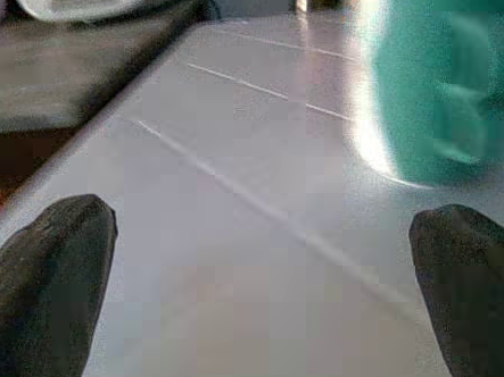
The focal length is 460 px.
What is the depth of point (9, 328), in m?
0.061
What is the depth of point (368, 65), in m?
0.220
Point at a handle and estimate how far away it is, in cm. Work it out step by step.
Position in the image: (487, 40)
Opposite edges: (467, 164), (487, 15)
Span in the image = √((487 - 467)² + (164 - 15)²) = 150 px
True span ≈ 6.0 cm
Distance from the camera = focal length · true span / span in the image = 460 · 6.0 / 150 = 18.4 cm
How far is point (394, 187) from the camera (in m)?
0.243
